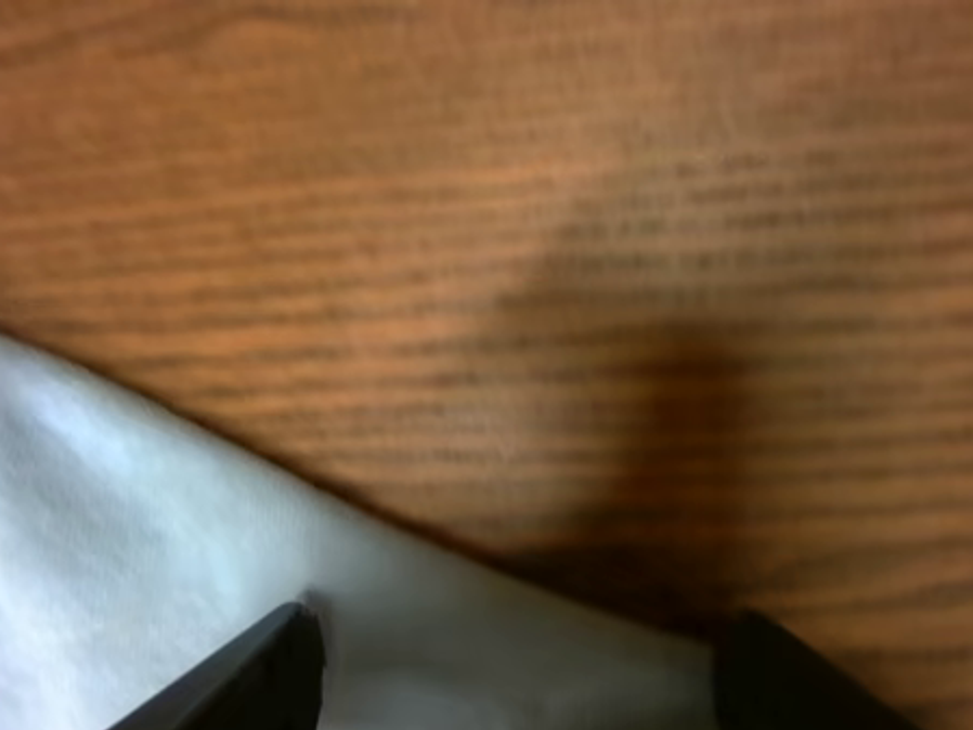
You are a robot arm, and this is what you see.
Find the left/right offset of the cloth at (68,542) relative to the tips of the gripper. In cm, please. 7.3 cm to the left
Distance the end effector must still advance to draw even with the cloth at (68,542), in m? roughly 0.020 m
